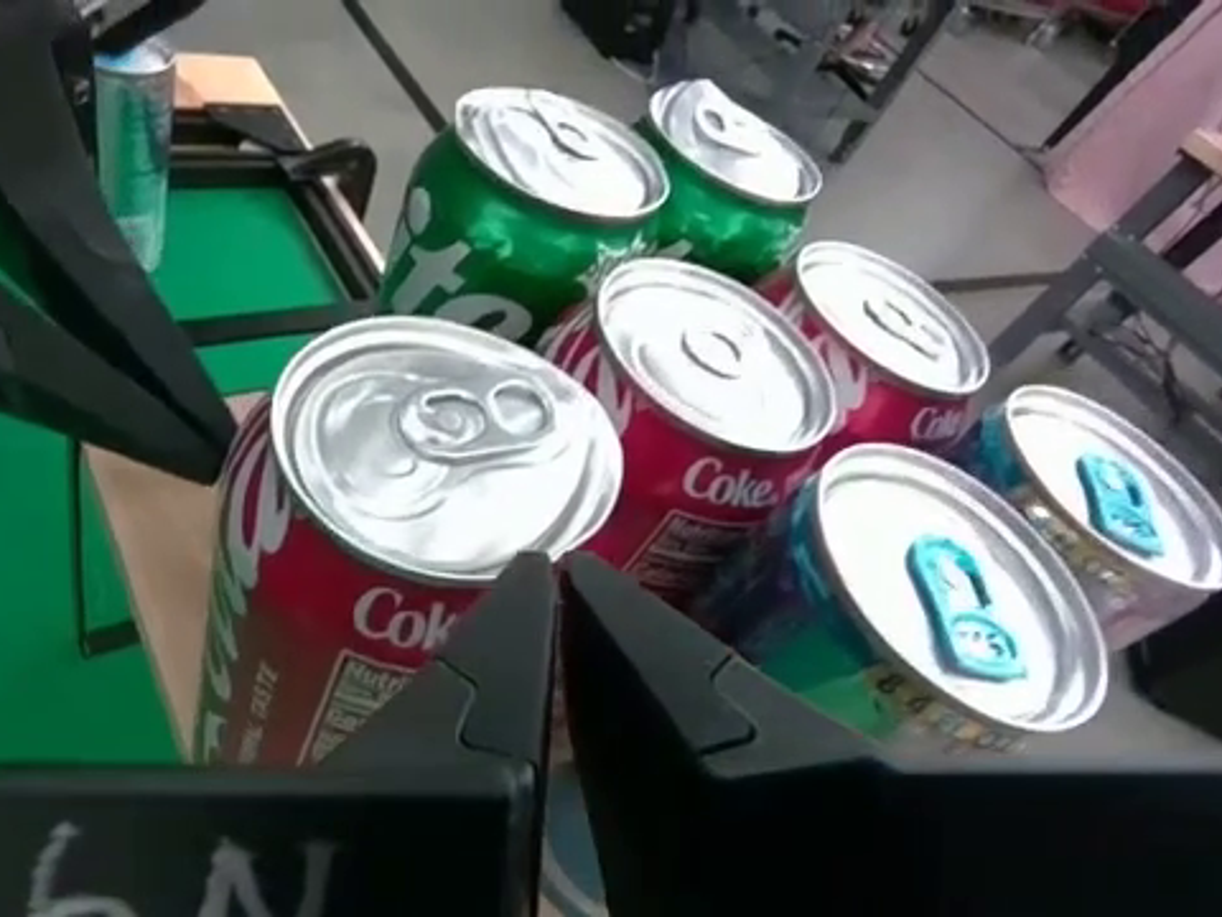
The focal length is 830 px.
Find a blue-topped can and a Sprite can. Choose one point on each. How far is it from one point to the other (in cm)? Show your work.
Blue-topped can: at (1093, 482), depth ~ 16.0 cm
Sprite can: at (538, 179), depth ~ 18.5 cm
Difference across the image ~ 12.6 cm
Depth difference = 18.5 - 16.0 = 2.5 cm
Straight-line distance = sqrt(difference across the image**2 + depth difference**2) = sqrt(12.6**2 + 2.5**2) = 12.8 cm
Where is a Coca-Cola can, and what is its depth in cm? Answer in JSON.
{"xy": [426, 449], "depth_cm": 12.0}
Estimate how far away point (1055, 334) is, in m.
2.685
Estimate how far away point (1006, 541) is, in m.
0.137
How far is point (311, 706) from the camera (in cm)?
13.2
